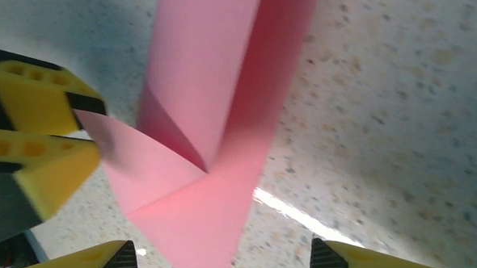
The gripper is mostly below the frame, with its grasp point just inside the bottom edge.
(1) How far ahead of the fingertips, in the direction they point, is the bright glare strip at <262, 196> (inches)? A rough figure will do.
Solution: 2 in from the fingertips.
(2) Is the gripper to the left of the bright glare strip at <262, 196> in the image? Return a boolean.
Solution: True
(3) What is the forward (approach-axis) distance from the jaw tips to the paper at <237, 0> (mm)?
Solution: The paper at <237, 0> is 80 mm ahead.
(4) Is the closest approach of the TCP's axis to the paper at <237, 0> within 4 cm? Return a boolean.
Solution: False
